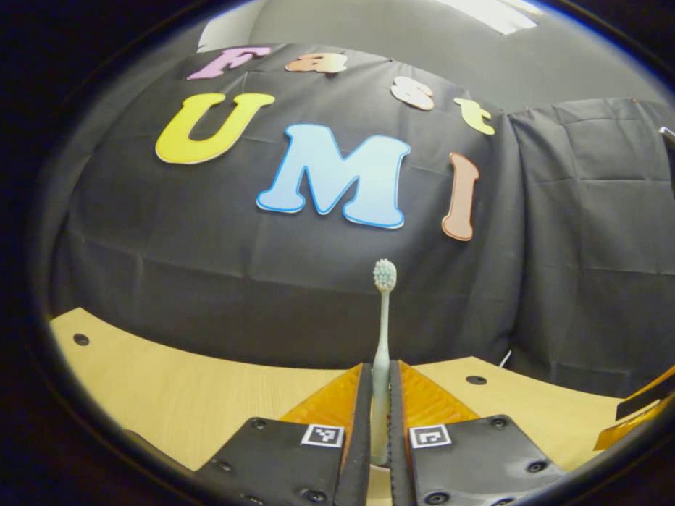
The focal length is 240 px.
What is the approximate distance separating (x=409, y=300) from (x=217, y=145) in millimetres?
832

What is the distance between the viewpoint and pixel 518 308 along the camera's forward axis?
772mm

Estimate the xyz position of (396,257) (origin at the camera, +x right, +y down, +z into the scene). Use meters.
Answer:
(0.185, 0.015, 0.710)

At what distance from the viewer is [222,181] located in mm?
573

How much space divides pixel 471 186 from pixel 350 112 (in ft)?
1.889

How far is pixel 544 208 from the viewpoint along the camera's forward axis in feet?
2.382

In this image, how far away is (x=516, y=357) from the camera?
0.702m

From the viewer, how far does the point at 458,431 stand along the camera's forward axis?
4.2cm

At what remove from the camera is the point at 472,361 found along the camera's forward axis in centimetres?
64.6

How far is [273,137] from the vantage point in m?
0.622

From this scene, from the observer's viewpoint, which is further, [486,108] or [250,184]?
[486,108]

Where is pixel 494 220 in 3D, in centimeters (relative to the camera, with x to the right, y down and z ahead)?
(65.6, -16.9, 81.1)

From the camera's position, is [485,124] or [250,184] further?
[485,124]

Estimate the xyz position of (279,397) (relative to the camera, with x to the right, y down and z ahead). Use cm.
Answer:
(-12.8, 30.8, 35.7)

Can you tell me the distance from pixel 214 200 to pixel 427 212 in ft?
2.221

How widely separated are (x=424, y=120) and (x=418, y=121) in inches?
1.12

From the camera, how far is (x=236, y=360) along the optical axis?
54.2cm

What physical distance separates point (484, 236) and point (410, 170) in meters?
0.437

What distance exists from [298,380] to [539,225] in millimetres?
1145

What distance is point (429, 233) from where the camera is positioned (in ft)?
2.433
